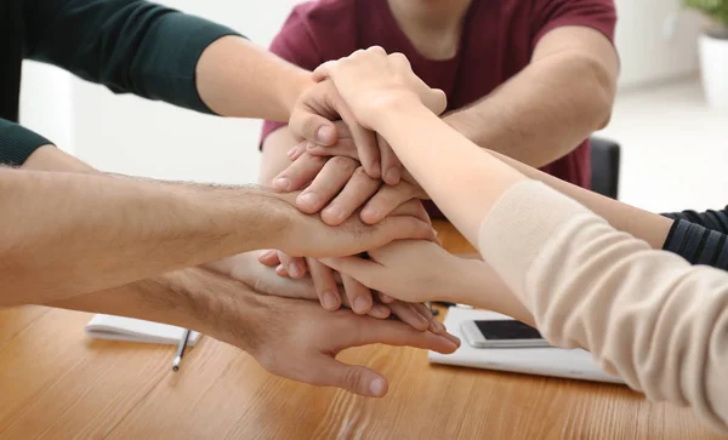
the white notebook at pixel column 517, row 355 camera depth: 1.35 metres
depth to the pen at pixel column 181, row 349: 1.38 metres
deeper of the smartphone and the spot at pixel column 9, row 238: the smartphone
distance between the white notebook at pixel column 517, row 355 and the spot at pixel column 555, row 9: 0.62 metres
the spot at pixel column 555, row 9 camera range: 1.79 metres
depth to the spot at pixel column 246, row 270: 1.46 metres
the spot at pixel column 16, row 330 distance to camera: 1.44 metres
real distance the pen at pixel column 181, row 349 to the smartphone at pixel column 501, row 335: 0.34 metres
